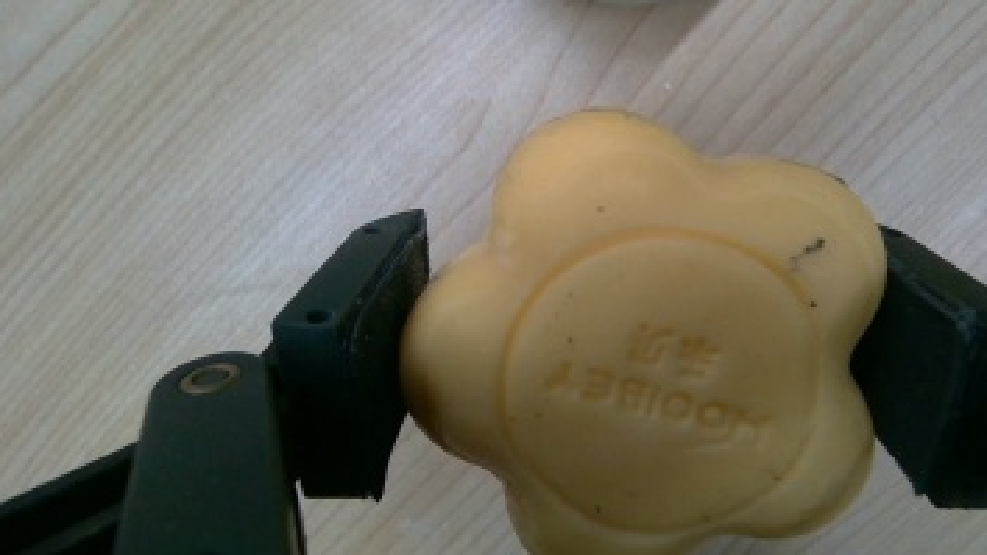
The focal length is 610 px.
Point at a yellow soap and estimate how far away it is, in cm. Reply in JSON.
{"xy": [631, 336], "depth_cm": 6.0}
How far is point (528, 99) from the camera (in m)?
0.140
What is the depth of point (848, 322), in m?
0.065
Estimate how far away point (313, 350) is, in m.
0.062
